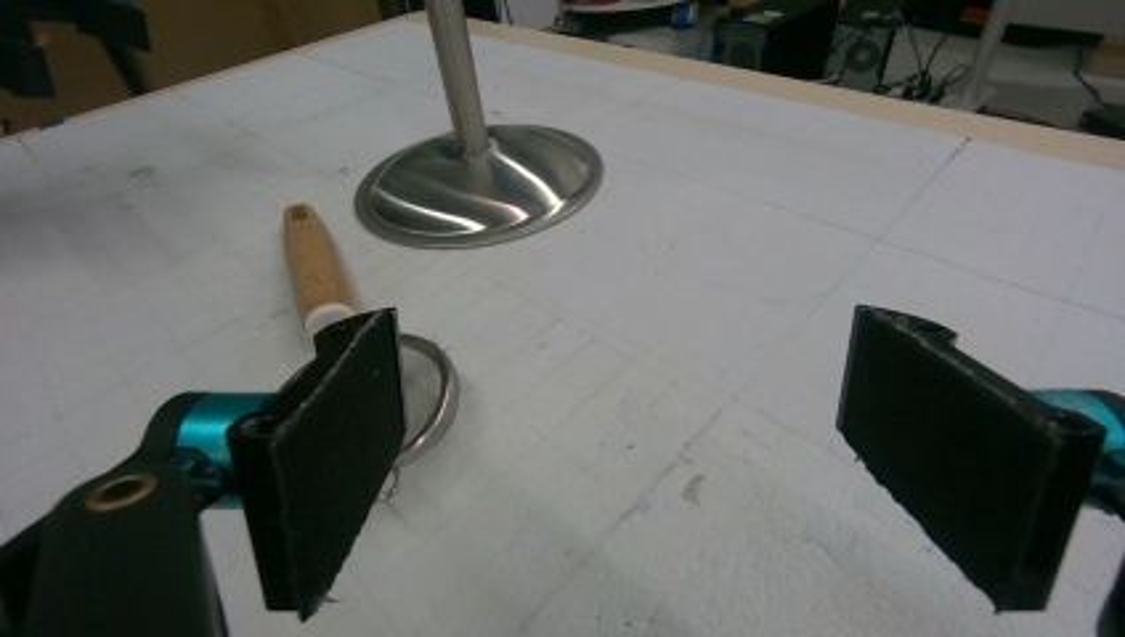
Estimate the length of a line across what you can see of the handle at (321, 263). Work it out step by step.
Physical size ~ 2.2 cm
Endpoints: (290, 273), (338, 258)
Apparent size = sqrt((338 - 290)**2 + (273 - 258)**2) = 50 px
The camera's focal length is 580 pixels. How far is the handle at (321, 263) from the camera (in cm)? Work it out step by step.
Distance from the camera = focal length * physical size / apparent size = 580 * 2.2 / 50 = 25.5 cm
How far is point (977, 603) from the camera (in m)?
0.143
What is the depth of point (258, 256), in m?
0.305
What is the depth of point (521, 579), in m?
0.160
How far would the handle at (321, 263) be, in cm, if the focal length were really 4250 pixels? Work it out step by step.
Distance from the camera = focal length * physical size / apparent size = 4250 * 2.2 / 50 = 187.0 cm
